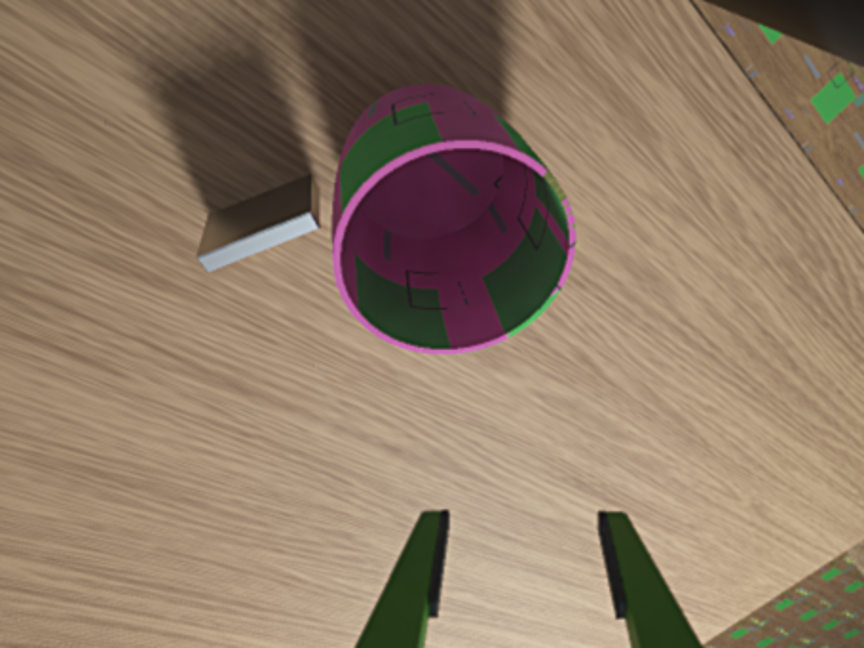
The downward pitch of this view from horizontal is 52 degrees.
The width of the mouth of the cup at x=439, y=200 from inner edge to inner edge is 3.6 inches.
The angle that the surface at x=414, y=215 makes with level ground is 0 degrees.
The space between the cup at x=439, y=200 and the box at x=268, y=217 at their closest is 0.3 inches.
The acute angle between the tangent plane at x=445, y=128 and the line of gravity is 1 degree.
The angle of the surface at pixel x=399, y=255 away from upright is 8 degrees.
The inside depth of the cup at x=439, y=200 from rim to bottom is 3.4 inches.
